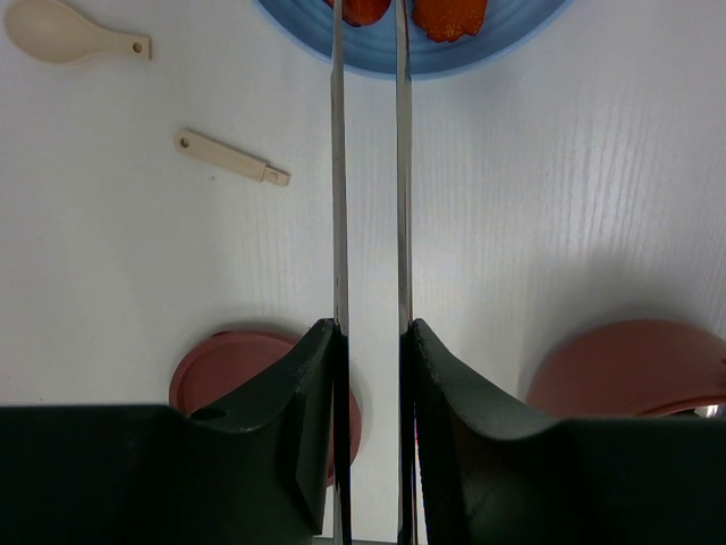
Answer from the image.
Question: What forward distance along the approach axis separates the fingertips from the beige spoon at (47, 28)?
A) 177 millimetres
B) 71 millimetres
C) 279 millimetres
D) 112 millimetres
Answer: A

Question: from the fingertips, is the blue plate at (513, 22) under 400 millimetres away
A) No
B) Yes
Answer: B

Question: Tell me the sideways distance I'd have to cover to line up with the food at (447, 19).
A) 36 millimetres left
B) 36 millimetres right
Answer: B

Question: gripper to the beige spoon at (47, 28): go left or go right?
A) left
B) right
Answer: A

Question: What's the depth of the food at (447, 19) in this frame?
A) 215 millimetres
B) 46 millimetres
C) 100 millimetres
Answer: A

